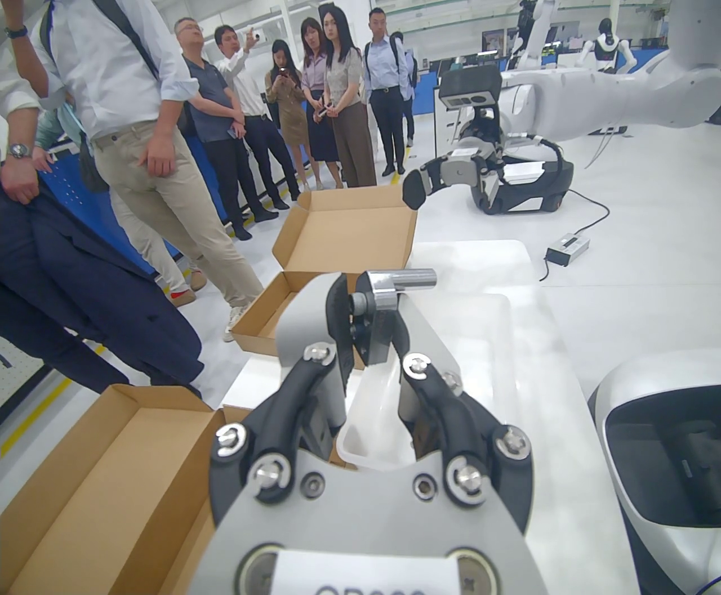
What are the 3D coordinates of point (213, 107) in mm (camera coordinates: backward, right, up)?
(-1804, -1012, 1347)

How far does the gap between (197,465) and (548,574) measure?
1.444ft

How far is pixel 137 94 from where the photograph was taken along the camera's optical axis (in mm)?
829

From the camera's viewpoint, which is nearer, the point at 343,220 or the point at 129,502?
the point at 129,502

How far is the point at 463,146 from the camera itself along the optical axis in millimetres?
380

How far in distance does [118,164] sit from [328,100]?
194.8 cm

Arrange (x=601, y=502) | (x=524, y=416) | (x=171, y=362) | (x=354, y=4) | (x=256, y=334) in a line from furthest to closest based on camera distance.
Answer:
1. (x=354, y=4)
2. (x=171, y=362)
3. (x=256, y=334)
4. (x=524, y=416)
5. (x=601, y=502)

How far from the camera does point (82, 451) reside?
398 mm

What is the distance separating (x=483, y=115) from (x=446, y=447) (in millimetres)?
425

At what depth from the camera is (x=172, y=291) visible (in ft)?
6.22

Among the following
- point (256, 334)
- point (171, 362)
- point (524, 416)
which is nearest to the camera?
point (524, 416)

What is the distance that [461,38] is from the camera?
154.92 inches

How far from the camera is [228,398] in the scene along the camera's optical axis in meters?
0.49

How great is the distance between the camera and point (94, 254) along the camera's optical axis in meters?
0.81

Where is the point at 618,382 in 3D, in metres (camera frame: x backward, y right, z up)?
(-0.645, 0.666, -0.210)

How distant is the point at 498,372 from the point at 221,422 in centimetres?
44.8

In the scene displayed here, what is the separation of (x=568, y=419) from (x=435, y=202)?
2.45 m

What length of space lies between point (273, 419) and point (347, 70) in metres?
2.77

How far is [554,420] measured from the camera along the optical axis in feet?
1.19

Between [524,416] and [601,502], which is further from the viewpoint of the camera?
[524,416]

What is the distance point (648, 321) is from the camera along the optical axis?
1.06m

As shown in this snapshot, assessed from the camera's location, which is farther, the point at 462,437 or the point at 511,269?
the point at 511,269

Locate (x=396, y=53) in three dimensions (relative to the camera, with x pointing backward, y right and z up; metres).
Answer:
(-2.651, 0.400, 2.541)
